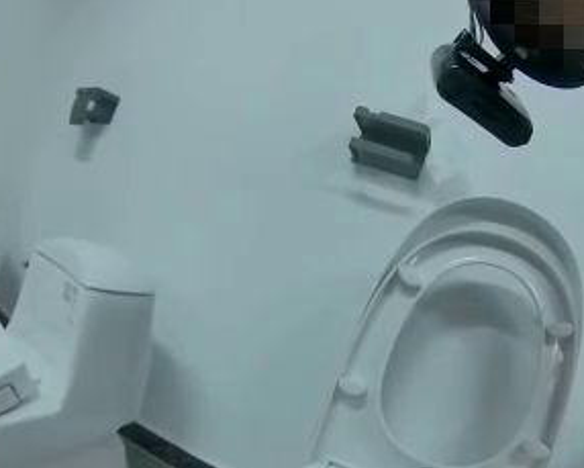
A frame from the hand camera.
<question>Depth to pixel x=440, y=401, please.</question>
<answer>0.42 m.</answer>
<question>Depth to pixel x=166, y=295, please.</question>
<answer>1.00 m.</answer>
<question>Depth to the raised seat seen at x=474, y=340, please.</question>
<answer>0.42 m.</answer>
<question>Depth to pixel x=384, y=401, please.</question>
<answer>0.43 m.</answer>
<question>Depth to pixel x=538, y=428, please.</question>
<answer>0.29 m.</answer>
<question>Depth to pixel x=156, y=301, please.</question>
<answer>1.02 m.</answer>
